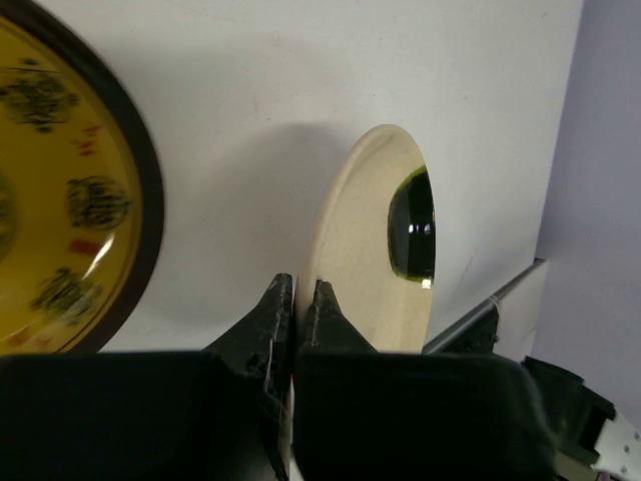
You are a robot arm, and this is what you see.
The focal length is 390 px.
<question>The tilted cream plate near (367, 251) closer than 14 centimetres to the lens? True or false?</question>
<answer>false</answer>
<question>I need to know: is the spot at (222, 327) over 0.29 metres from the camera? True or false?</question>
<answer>false</answer>
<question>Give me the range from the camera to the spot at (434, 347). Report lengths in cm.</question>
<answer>42.8 centimetres</answer>
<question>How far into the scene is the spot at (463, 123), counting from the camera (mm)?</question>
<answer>359 millimetres</answer>
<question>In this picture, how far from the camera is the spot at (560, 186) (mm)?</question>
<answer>605 millimetres</answer>
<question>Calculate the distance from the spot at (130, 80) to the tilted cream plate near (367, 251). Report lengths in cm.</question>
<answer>13.0 centimetres</answer>
